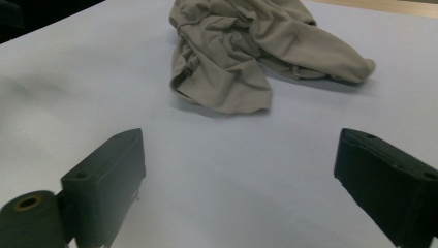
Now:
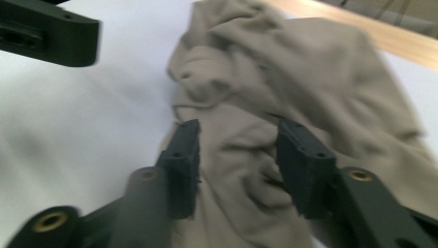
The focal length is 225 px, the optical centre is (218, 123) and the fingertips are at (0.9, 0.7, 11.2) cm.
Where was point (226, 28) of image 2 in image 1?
out of view
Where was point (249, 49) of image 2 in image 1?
out of view
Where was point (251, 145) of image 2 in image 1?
[221, 26]
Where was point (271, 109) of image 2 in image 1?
[230, 13]
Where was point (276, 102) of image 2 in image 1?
[231, 7]
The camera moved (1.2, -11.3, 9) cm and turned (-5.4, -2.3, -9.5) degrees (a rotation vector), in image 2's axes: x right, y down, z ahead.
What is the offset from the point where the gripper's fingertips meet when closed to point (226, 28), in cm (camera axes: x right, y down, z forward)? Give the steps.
Match in image 1: out of view, so can't triangulate
Estimated depth ≈ 12.9 cm
Right of the camera = (x - centre x) · depth / focal length = (226 - 218) · 12.9 / 225 = 0.5 cm
Down from the camera = (y - centre y) · depth / focal length = (28 - 123) · 12.9 / 225 = -5.4 cm
From the fingertips = (right, down, depth) - fingertips = (0.5, -5.4, 12.9) - (0.9, 0.7, 11.2) = (-0.4, -6.1, 1.7) cm
Would the fingertips close on that exact spot? no
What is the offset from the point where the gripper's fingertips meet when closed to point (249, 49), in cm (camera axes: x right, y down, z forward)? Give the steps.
Match in image 1: out of view, so can't triangulate
Estimated depth ≈ 11.2 cm
Right of the camera = (x - centre x) · depth / focal length = (249 - 218) · 11.2 / 225 = 1.5 cm
Down from the camera = (y - centre y) · depth / focal length = (49 - 123) · 11.2 / 225 = -3.7 cm
From the fingertips = (right, down, depth) - fingertips = (1.5, -3.7, 11.2) - (0.9, 0.7, 11.2) = (0.6, -4.4, 0.0) cm
Would the fingertips close on that exact spot? no
